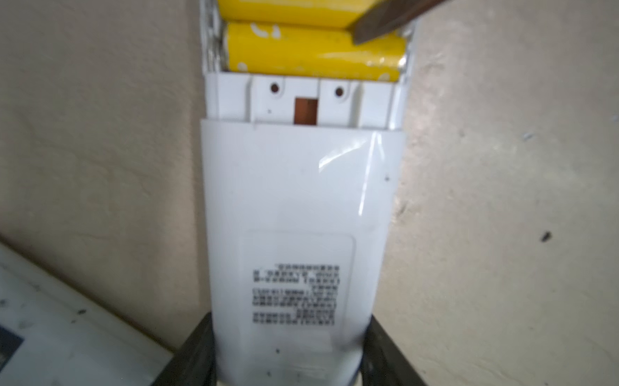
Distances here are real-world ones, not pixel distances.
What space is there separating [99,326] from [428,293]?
0.389 ft

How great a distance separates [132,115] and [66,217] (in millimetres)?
43

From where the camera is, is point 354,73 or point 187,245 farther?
point 187,245

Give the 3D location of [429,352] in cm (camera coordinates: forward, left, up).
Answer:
(10.8, -5.1, -6.5)

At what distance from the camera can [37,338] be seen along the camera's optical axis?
0.065m

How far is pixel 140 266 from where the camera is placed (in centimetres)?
8.1

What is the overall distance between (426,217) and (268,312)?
2.35 inches

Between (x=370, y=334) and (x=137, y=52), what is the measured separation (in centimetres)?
10.5

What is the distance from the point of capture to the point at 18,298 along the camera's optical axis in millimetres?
62

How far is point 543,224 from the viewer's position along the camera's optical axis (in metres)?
0.091

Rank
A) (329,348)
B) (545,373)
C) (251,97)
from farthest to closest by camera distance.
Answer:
1. (545,373)
2. (329,348)
3. (251,97)

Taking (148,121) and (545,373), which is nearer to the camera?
(148,121)

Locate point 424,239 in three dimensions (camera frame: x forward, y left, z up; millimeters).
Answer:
(88, -40, -15)

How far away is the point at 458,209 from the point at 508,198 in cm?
1.7

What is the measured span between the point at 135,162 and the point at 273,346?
0.069 m

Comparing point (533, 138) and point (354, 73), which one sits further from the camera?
point (533, 138)

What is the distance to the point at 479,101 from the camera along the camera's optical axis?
74 millimetres

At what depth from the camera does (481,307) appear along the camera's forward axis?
101mm

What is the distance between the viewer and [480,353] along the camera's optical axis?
11.1 cm

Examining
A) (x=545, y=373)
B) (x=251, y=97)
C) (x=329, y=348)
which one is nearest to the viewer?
(x=251, y=97)

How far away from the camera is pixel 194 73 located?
2.47 inches

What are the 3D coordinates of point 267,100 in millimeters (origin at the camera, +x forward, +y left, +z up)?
(56, 10, 21)

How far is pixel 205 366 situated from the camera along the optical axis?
7.5cm
